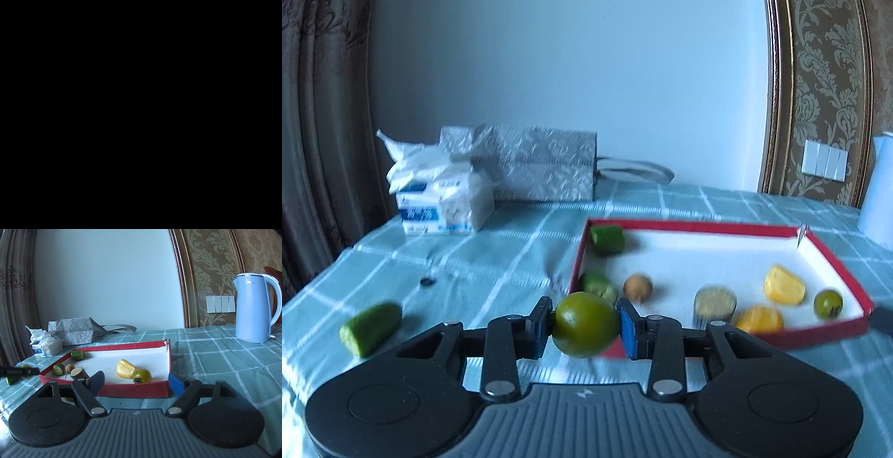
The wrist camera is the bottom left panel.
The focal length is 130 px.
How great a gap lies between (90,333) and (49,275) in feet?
2.74

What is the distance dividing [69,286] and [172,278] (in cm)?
73.4

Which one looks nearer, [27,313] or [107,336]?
[107,336]

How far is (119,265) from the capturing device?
71.9 centimetres

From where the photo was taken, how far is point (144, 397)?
0.670 ft

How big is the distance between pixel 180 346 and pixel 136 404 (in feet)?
0.84

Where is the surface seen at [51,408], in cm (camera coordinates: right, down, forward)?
(-4.3, 3.4, 5.0)

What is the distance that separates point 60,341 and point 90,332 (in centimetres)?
16.1

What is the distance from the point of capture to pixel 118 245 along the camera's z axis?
67.4 centimetres

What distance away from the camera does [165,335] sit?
0.53m

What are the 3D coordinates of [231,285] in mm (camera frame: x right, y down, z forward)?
(515, -298, 520)

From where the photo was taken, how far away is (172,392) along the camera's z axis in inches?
8.16

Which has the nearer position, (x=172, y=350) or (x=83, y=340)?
(x=172, y=350)

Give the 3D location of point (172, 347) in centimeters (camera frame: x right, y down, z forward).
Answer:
(11.4, 2.0, 39.9)

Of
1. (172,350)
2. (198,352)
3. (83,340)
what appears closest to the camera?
(198,352)

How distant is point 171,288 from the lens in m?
0.69

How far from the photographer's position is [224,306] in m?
0.56

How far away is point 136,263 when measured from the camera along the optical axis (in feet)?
2.26

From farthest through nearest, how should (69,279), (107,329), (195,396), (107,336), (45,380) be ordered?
(69,279) → (107,329) → (107,336) → (45,380) → (195,396)

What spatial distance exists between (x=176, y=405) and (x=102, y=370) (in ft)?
0.94

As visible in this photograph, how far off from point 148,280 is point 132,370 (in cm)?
61.0

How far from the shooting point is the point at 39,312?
39.39 inches

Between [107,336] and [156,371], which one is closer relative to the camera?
[156,371]
